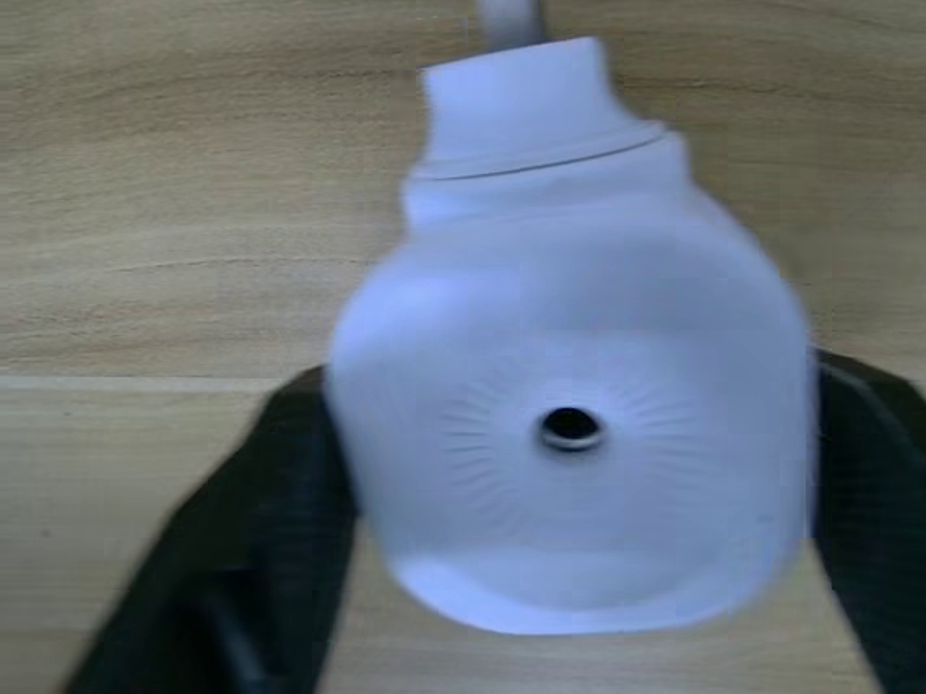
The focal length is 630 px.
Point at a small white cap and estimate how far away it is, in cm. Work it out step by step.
Location: (532, 108)
Endpoints: (521, 49), (541, 166)
Size in the image = √((541 - 521)² + (166 - 49)²) = 119 px
True size ≈ 1.5 cm
Depth = focal length · true size / size in the image = 630 · 1.5 / 119 = 7.9 cm
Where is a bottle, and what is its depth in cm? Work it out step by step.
Location: (572, 381)
Endpoints: (520, 49), (607, 631)
Size in the image = √((607 - 520)² + (631 - 49)²) = 588 px
True size ≈ 7.5 cm
Depth = focal length · true size / size in the image = 630 · 7.5 / 588 = 8.0 cm
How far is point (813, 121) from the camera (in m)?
0.096
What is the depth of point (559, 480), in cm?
7.9
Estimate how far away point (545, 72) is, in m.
0.076
